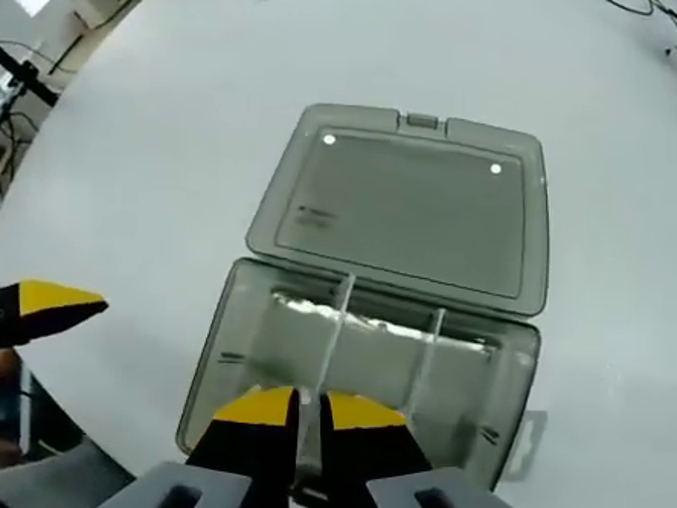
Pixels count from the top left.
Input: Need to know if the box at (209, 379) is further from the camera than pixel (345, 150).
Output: No
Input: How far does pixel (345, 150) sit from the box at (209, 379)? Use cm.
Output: 15.9 centimeters
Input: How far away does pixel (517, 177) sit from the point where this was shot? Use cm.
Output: 17.3 centimeters
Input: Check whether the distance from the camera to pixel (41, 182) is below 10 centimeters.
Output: No
